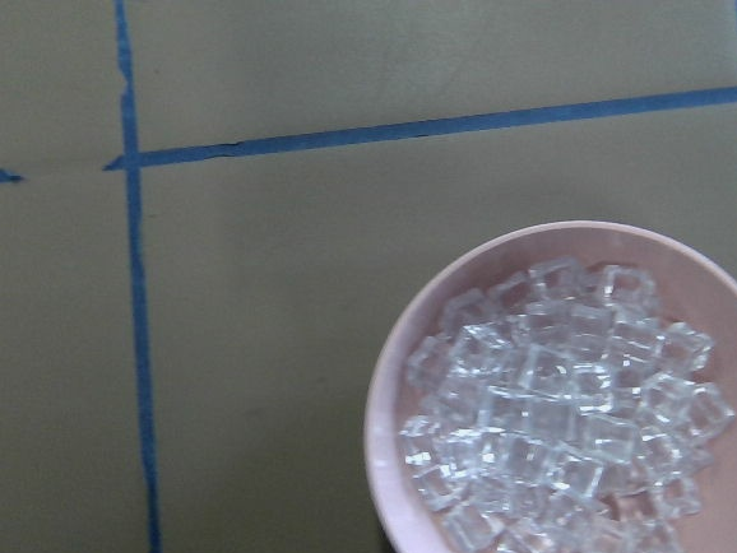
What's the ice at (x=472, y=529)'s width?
I'd estimate 2.8 centimeters.

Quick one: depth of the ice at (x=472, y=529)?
Around 31.7 centimeters.

